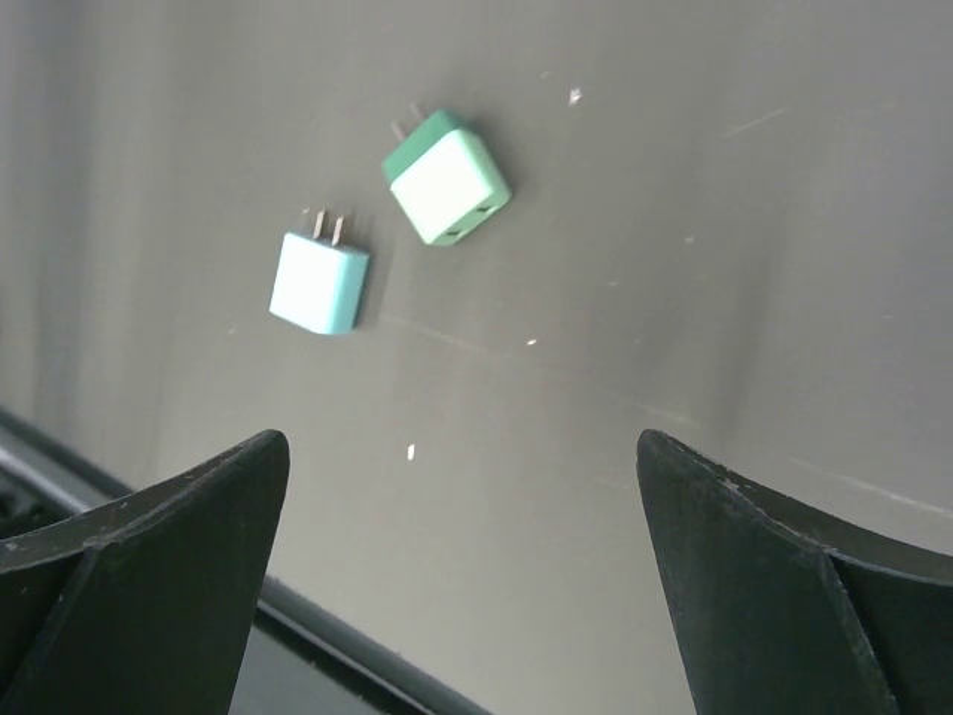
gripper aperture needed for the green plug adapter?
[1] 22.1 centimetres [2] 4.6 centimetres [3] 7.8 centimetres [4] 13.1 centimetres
2
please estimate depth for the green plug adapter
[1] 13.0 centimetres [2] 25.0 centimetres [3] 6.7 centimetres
2
